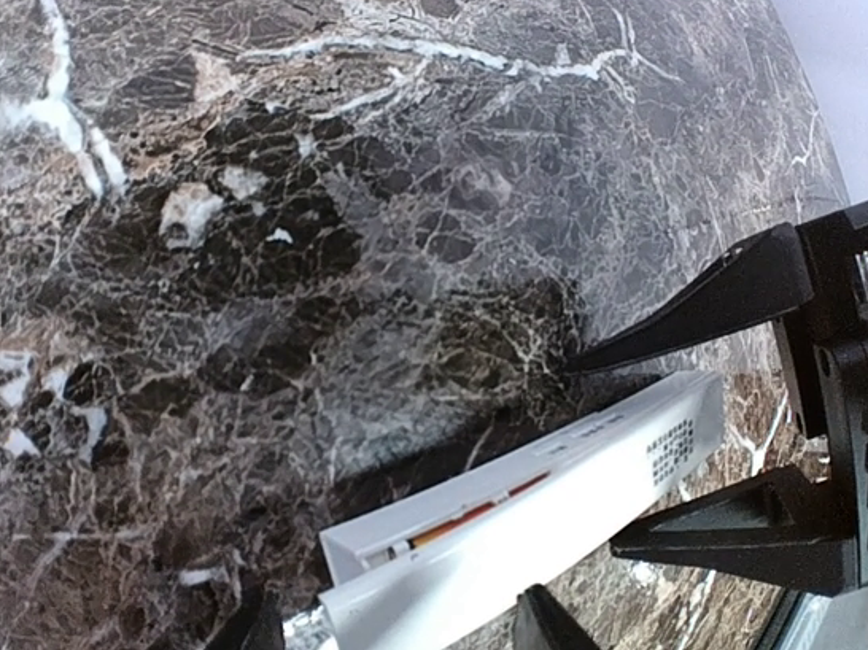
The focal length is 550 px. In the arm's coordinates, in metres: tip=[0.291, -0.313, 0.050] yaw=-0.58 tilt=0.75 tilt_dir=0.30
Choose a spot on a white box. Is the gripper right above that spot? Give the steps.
White box: at (528, 530)
Going straight down, the gripper lands at: (381, 602)
Gap right in the picture ≈ 0.038 m
Gap up in the picture ≈ 0.009 m
Picture right, in the arm's axes = (cos(yaw), sin(yaw)) = (cos(-0.58), sin(-0.58)) = (0.836, -0.548)
Picture up, in the arm's axes = (-sin(yaw), cos(yaw)) = (0.548, 0.836)
Move = gap right × picture right + gap up × picture up = 0.038 × (0.836, -0.548) + 0.009 × (0.548, 0.836) = (0.037, -0.013) m
Goal = tip + move = (0.291, -0.313) + (0.037, -0.013) = (0.328, -0.326) m
Distance to move = √(0.037² + (-0.013)²) = 0.039 m
Lined up (within 0.02 m)? 0.039 ≥ 0.02, so no
